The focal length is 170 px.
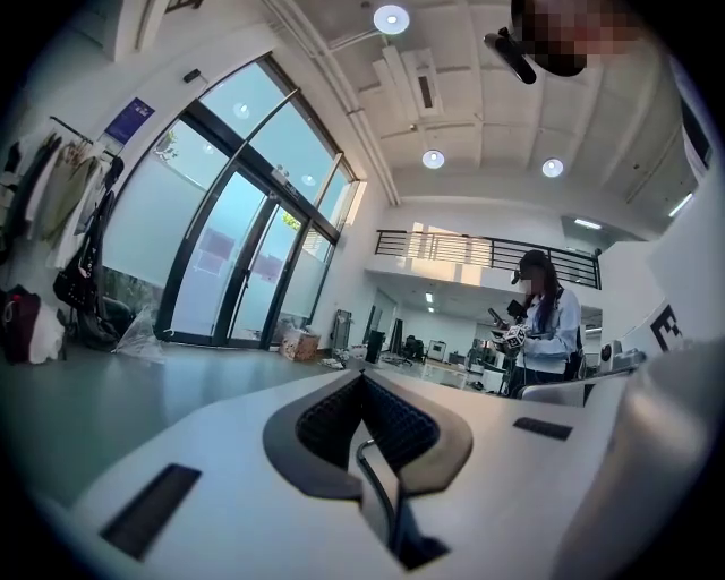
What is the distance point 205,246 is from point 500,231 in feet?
18.969

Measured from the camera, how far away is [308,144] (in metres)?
2.601

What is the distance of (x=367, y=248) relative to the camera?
14.655ft

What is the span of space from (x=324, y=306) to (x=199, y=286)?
219.7 centimetres

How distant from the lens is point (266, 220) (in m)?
2.355

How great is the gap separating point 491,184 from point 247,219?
576.7 cm

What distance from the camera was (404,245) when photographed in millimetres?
4448

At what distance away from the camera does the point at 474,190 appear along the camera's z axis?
3.792 meters

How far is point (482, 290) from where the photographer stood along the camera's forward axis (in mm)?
3398

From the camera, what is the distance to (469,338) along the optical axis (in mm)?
5207

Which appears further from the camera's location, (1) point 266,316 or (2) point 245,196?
(1) point 266,316

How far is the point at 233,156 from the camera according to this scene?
1608 mm

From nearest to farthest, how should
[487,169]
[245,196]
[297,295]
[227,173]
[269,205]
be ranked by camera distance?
[227,173], [245,196], [269,205], [297,295], [487,169]

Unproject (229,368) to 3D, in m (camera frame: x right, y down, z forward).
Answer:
(-1.440, 0.892, 1.524)

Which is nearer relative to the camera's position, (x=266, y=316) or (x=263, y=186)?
(x=263, y=186)

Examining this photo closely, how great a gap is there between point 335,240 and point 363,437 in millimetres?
3510

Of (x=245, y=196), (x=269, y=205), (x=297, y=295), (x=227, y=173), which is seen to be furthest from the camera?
(x=297, y=295)

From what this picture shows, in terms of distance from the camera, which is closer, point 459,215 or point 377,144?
point 377,144

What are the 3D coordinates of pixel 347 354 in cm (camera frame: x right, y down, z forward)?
(-28.1, 145.3, 362.8)

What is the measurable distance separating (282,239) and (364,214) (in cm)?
225.4

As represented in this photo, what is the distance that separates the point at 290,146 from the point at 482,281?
457.1cm

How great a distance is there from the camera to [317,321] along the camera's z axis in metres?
3.389

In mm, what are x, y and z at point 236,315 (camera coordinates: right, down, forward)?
(-1795, 398, 2164)
